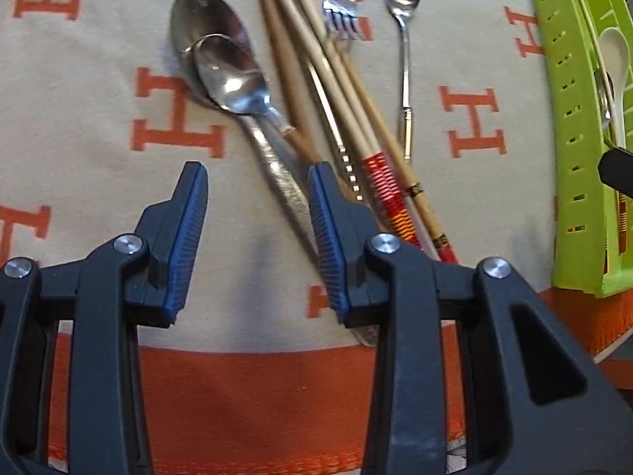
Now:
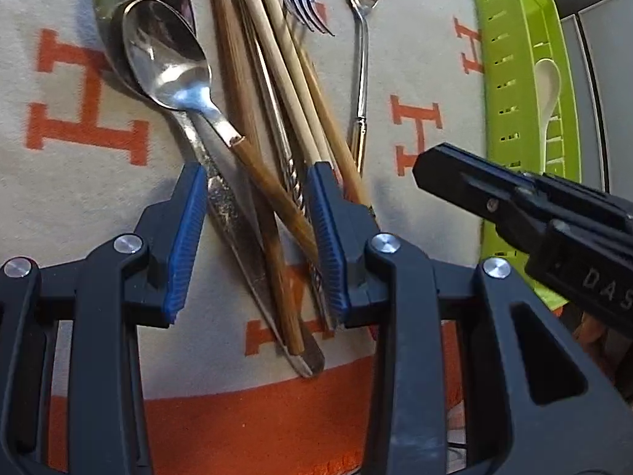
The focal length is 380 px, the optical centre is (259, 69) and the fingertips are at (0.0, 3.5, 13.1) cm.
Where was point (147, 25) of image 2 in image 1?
[213, 55]
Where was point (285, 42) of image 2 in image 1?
[329, 53]
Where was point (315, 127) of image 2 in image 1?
[362, 121]
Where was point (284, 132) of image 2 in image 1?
[336, 127]
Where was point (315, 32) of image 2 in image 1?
[360, 41]
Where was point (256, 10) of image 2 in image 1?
[302, 32]
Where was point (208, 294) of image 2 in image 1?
[272, 262]
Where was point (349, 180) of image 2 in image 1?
[398, 166]
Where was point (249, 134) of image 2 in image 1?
[304, 130]
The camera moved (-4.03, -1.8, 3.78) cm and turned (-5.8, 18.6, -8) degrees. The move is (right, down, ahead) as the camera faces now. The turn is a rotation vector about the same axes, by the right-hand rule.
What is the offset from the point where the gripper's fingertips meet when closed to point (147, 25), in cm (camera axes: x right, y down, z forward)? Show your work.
In image 1: (213, 55)
Lens distortion: small
With the camera's turn undone = (213, 55) rotated by (5.8, -18.6, 8) degrees = (83, -4)
Parallax in x = 83 − 147 = -64 px
Pixels from centre = 83 − 259 = -176 px
Depth = (focal length × move right − pixels from centre × move ahead) / parallax = (380 × (-4.03) − (-176) × 3.78) / (-64) = (-1531.4 − (-665.28)) / (-64) = -866.12 / (-64) = 13.5 cm
Right of the camera = (x − centre x) × depth / focal length = (147 − 259) × 13.5 / 380 = -4.0 cm
Down from the camera = (y − centre y) × depth / focal length = (25 − 69) × 13.5 / 380 = -1.6 cm
Offset = (right, down, depth) − fingertips = (-4.0, -1.6, 13.5) − (0.0, 3.5, 13.1) = (-4.0, -5.1, 0.4) cm
Is that point where the fingertips would close? no
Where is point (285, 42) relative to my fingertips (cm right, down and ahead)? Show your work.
In image 1: (329, 53)
Lens distortion: small
With the camera's turn undone = (329, 53) rotated by (5.8, -18.6, 8) degrees = (209, 15)
Parallax in x = 209 − 285 = -76 px
Pixels from centre = 209 − 259 = -50 px
Depth = (focal length × move right − pixels from centre × move ahead) / parallax = (380 × (-4.03) − (-50) × 3.78) / (-76) = (-1531.4 − (-189)) / (-76) = -1342.4 / (-76) = 17.7 cm
Right of the camera = (x − centre x) × depth / focal length = (285 − 259) × 17.7 / 380 = 1.2 cm
Down from the camera = (y − centre y) × depth / focal length = (42 − 69) × 17.7 / 380 = -1.3 cm
Offset = (right, down, depth) − fingertips = (1.2, -1.3, 17.7) − (0.0, 3.5, 13.1) = (1.2, -4.8, 4.6) cm
Is that point where the fingertips would close? no
